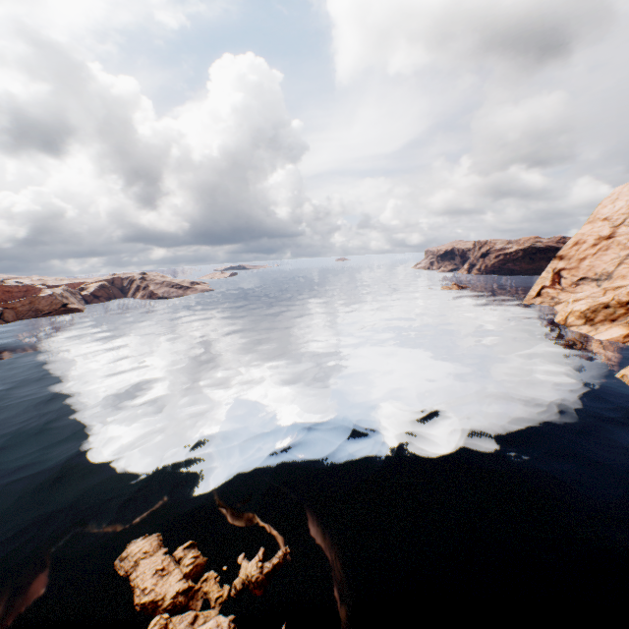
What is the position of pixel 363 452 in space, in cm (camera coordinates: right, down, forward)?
(405, 1149, 2617)

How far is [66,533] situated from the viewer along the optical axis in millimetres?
20219

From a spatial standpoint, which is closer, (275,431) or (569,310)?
(275,431)

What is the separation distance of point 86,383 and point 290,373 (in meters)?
29.1

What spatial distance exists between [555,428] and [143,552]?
32.8 m

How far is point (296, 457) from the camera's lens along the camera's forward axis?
26.1m

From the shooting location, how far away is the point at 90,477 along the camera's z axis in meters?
25.3

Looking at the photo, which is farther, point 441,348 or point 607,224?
point 607,224

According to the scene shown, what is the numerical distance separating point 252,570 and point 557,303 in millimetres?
82732

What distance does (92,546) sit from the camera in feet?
62.7

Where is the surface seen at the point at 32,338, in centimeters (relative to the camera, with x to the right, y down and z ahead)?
(-6681, 571, 7462)

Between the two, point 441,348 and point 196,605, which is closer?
point 196,605

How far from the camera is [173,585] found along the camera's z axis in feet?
52.1

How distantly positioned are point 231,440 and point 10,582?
15149 millimetres

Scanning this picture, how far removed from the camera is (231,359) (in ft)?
168

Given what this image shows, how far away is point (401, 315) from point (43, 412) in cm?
6435

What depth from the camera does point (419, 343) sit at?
52906mm

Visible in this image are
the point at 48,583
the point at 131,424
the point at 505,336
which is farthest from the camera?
the point at 505,336

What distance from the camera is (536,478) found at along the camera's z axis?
22203 millimetres

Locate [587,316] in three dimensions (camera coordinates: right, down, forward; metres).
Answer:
(46.50, 0.42, 53.62)

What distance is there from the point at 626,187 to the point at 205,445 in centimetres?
10265

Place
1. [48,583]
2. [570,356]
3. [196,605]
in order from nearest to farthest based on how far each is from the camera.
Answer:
[196,605] → [48,583] → [570,356]

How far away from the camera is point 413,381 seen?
127 ft
